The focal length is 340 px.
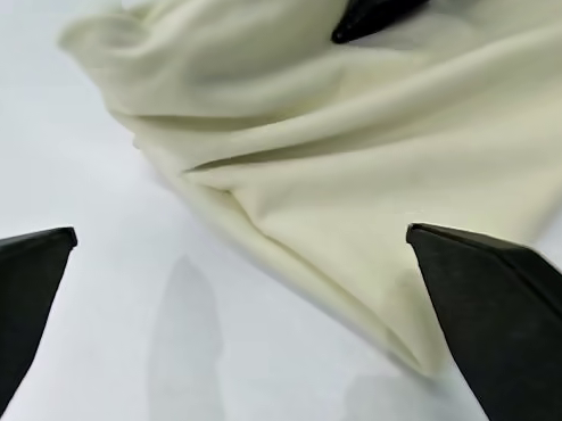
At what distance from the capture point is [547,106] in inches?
6.23

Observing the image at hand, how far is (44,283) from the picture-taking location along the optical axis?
0.08m

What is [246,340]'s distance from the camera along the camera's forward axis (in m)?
0.14

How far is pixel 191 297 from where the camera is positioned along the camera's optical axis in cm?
14.9

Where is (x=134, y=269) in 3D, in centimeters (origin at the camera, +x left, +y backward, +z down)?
(7.0, -16.0, 2.8)

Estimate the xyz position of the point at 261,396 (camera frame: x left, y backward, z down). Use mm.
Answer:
(7, -124, 69)

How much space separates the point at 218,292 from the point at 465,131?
118mm

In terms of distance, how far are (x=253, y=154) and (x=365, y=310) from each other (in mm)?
78

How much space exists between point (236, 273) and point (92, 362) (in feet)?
0.23

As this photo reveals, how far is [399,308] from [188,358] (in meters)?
0.09

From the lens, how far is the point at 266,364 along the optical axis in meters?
0.13

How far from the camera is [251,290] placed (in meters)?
0.15

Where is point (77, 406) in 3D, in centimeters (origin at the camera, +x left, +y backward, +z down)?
(8.0, -12.9, 7.8)

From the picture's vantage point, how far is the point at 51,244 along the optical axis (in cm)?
8.6

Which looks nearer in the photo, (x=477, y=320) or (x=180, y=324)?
(x=477, y=320)

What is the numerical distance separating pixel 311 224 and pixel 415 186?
42mm

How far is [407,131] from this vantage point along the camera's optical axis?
141 millimetres

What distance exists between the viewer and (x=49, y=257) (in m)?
0.08

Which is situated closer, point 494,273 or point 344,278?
point 494,273

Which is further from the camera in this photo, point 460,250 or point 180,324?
point 180,324

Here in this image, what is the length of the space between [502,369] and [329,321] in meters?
0.07
